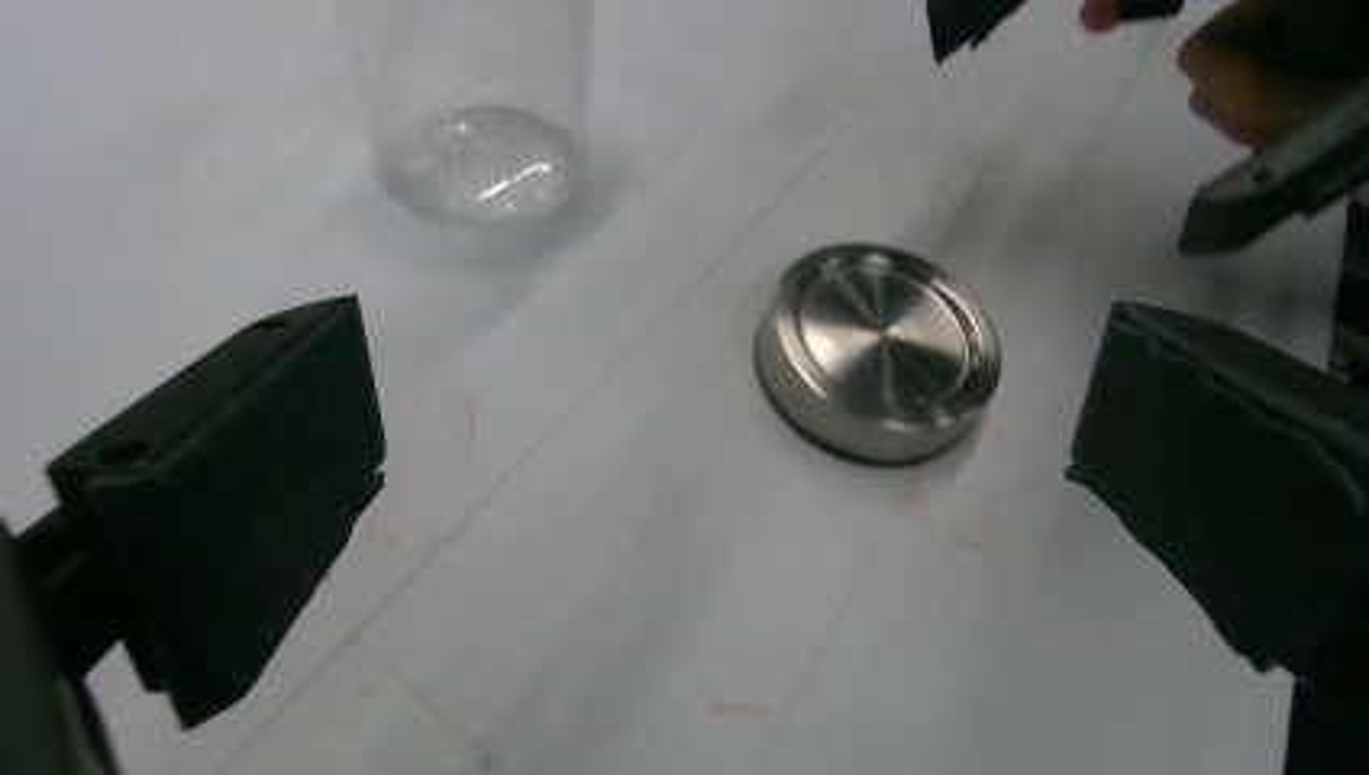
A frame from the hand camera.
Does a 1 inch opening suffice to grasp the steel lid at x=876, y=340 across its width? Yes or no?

no

